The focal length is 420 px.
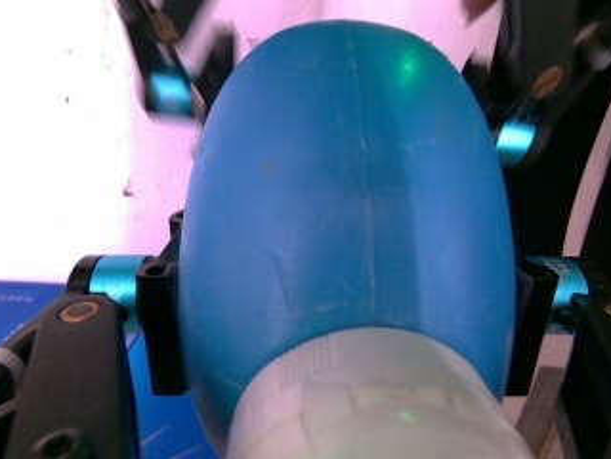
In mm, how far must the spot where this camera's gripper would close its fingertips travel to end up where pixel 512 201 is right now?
336

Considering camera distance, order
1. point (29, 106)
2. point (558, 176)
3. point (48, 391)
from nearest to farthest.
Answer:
point (48, 391)
point (29, 106)
point (558, 176)

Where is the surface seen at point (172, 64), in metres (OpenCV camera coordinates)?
(-0.034, -0.042, 0.103)

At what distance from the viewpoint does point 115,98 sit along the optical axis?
11.10 inches

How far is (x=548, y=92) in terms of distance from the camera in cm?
10.1

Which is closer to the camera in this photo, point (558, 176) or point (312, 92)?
point (312, 92)

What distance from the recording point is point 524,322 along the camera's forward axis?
0.275ft

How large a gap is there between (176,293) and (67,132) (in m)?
0.26

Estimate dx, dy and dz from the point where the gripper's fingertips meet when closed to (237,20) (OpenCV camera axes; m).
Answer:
(-0.050, -0.139, 0.157)

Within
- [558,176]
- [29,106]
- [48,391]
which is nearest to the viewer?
[48,391]

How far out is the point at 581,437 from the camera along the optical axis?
0.07m

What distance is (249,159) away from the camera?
0.07 metres

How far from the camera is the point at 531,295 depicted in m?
0.08

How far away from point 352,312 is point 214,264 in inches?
0.95

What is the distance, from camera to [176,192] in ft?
1.01

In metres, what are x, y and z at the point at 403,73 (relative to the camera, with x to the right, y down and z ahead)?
(0.017, -0.027, 0.071)

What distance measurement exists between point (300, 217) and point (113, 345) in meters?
0.04

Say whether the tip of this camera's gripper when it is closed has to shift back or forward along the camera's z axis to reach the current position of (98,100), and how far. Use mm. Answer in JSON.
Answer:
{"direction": "forward", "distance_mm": 170}

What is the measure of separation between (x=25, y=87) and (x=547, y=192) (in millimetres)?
423

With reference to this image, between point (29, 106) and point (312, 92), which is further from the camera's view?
point (29, 106)

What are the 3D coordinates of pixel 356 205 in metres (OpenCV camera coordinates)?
(0.008, -0.004, 0.066)

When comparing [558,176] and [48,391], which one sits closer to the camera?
[48,391]

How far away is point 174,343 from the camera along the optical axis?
0.08 m

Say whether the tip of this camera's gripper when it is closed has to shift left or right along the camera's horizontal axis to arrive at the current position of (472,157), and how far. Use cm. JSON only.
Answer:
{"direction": "right", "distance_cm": 2.3}

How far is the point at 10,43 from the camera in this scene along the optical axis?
10.47 inches

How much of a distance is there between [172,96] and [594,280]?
0.353ft

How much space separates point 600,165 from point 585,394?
347 millimetres
